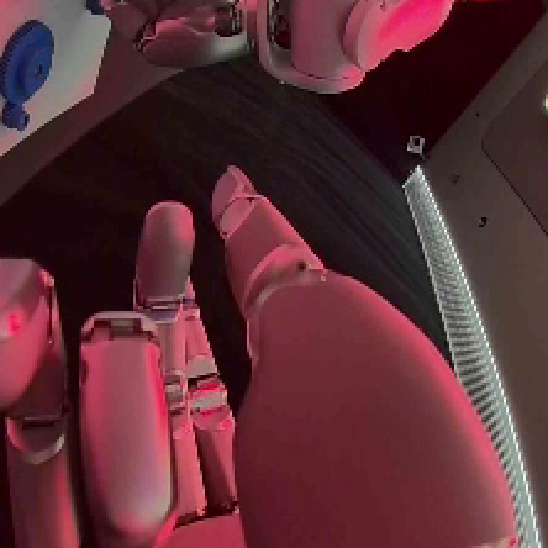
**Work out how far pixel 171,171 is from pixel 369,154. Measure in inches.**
86in

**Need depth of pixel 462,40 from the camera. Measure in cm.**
239cm

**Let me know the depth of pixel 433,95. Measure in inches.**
102in

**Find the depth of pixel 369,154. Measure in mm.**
2805mm

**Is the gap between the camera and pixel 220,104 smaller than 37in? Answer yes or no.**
no

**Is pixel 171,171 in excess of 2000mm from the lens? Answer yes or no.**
no

